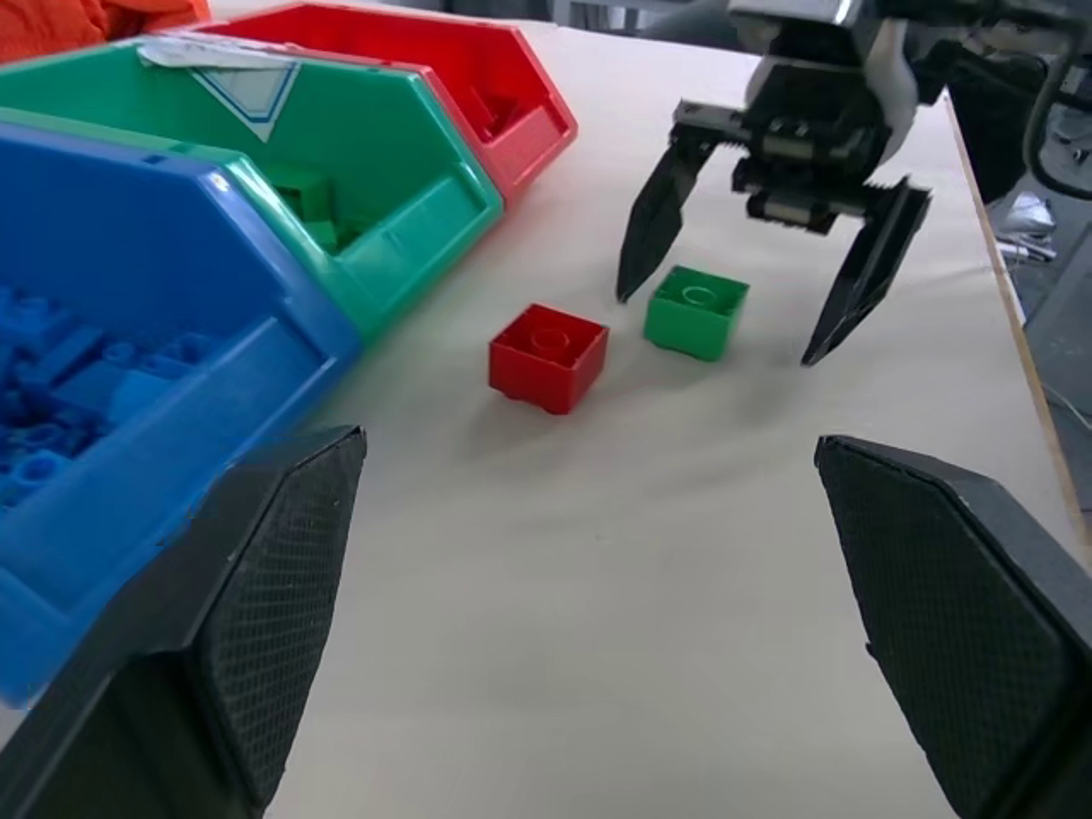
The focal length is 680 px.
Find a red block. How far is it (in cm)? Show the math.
Position in the image: (548, 359)
Edge pixels: (493, 341), (597, 375)
Size in pixels = sqrt((597 - 493)^2 + (375 - 341)^2) = 109 px
Actual size: about 3.7 cm
Depth = focal length * actual size / size in pixels = 680 * 3.7 / 109 = 23.1 cm
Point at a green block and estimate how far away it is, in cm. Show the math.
Position in the image: (691, 316)
Edge pixels: (650, 298), (735, 325)
Size in pixels = sqrt((735 - 650)^2 + (325 - 298)^2) = 89 px
Actual size: about 3.1 cm
Depth = focal length * actual size / size in pixels = 680 * 3.1 / 89 = 23.7 cm
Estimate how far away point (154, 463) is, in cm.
13.8
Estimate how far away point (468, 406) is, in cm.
22.2
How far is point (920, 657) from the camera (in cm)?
7.4
